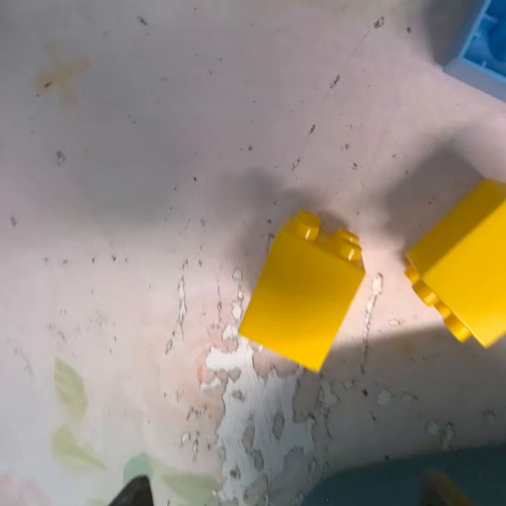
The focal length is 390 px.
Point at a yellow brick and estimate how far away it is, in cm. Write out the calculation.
Location: (304, 294)
Edges: (263, 269), (348, 309)
Size in the image = sqrt((348 - 263)^2 + (309 - 269)^2) = 94 px
True size ≈ 3.1 cm
Distance from the camera = focal length * true size / size in the image = 390 * 3.1 / 94 = 12.9 cm
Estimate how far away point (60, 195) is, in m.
0.167
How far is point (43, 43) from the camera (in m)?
0.152
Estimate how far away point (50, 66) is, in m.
0.154
